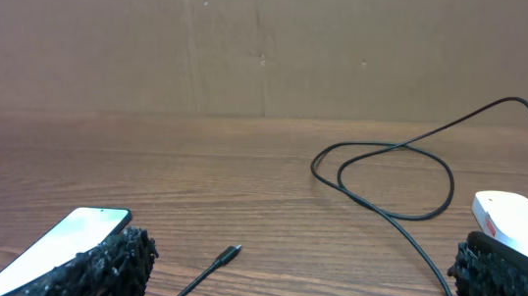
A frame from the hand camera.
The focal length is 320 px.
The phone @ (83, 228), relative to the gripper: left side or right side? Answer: In the photo, the phone @ (83, 228) is found to the left of the gripper.
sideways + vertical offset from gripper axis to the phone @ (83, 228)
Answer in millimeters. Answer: To center the phone @ (83, 228) on the tool axis, the gripper moves 260mm to the left and 182mm down.
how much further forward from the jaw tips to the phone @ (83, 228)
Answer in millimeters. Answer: Only counting the approach direction, the phone @ (83, 228) is forward of the fingertip plane by 208mm.
